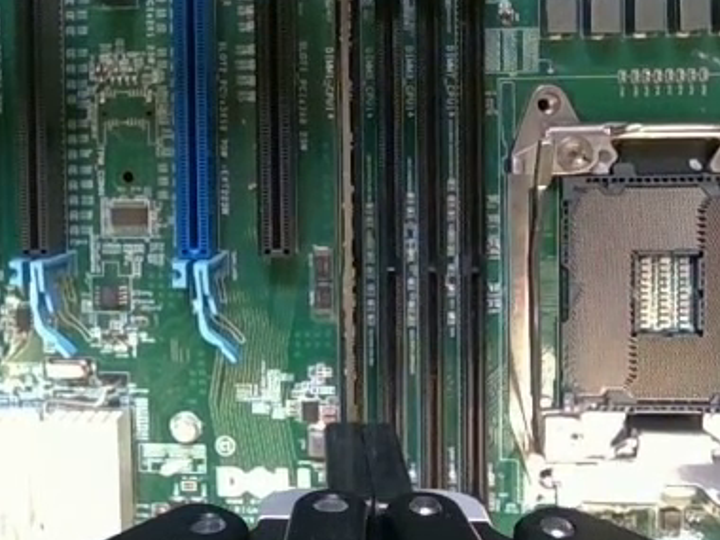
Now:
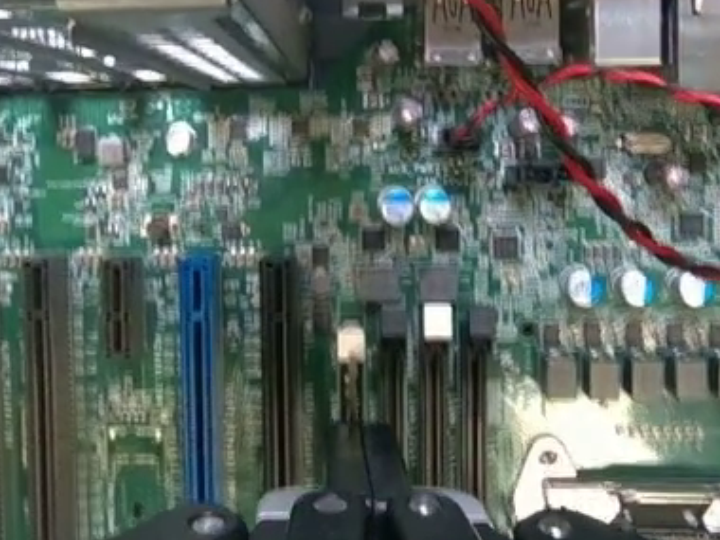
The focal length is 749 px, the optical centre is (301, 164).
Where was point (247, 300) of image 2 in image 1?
out of view
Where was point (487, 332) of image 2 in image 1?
out of view
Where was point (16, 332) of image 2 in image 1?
out of view
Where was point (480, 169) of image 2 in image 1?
out of view
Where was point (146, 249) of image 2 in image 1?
out of view
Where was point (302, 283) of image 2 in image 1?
out of view
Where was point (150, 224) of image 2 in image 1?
out of view
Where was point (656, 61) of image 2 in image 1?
out of view
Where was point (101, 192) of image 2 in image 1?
out of view
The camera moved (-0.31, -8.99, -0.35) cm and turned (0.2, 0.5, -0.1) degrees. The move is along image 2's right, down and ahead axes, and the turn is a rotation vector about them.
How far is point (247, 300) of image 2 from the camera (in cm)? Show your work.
Match in image 1: out of view, so can't triangulate
Depth by eye: about 19.7 cm
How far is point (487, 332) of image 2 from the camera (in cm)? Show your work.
Match in image 1: out of view, so can't triangulate
Depth by eye: about 17.3 cm
